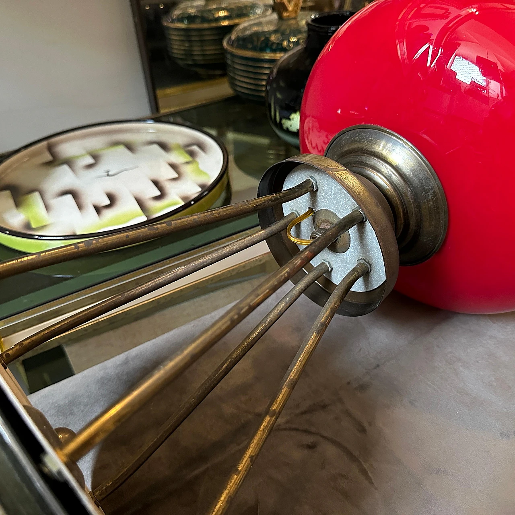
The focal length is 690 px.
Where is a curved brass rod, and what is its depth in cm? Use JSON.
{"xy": [199, 346], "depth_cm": 47.5}
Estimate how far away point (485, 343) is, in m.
0.688
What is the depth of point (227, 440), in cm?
61.5
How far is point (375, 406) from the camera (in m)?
0.636
